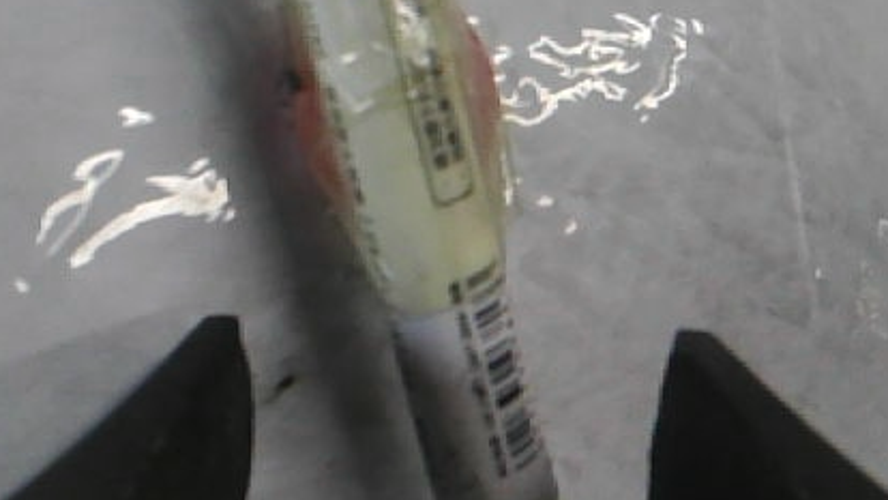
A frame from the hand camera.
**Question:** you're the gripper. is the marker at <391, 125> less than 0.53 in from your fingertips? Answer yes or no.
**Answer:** No.

